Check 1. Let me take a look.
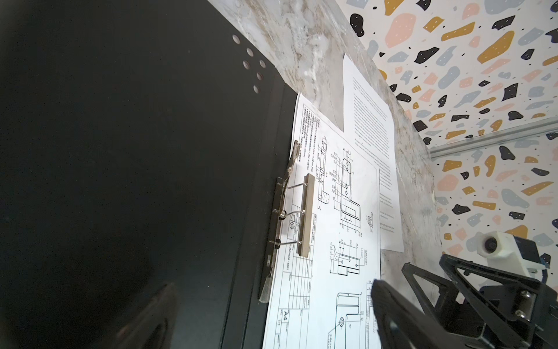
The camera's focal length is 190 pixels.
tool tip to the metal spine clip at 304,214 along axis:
8 centimetres
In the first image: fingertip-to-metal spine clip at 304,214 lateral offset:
Right: 3 centimetres
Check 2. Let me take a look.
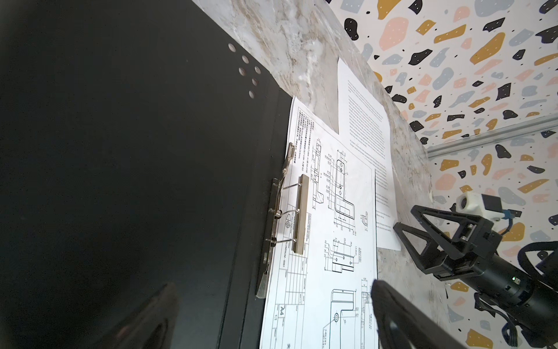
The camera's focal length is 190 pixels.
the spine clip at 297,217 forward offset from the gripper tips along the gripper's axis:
8 centimetres
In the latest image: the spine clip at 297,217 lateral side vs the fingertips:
Right
